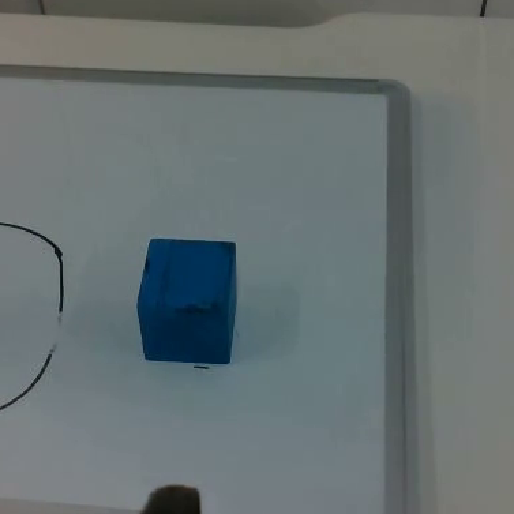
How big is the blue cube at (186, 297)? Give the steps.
Physical size: about 6.9 cm
Edge pixels: (183, 361), (189, 240)
Size in the image = sqrt((189 - 183)^2 + (361 - 240)^2) = 121 px
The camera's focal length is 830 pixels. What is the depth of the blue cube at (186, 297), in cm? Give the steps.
Depth = focal length * physical size / size in the image = 830 * 6.9 / 121 = 47.3 cm
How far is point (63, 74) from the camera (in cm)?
67.1
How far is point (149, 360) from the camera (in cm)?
48.1
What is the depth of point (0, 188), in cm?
58.3
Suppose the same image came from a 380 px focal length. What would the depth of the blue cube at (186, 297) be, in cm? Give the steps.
Depth = focal length * physical size / size in the image = 380 * 6.9 / 121 = 21.7 cm
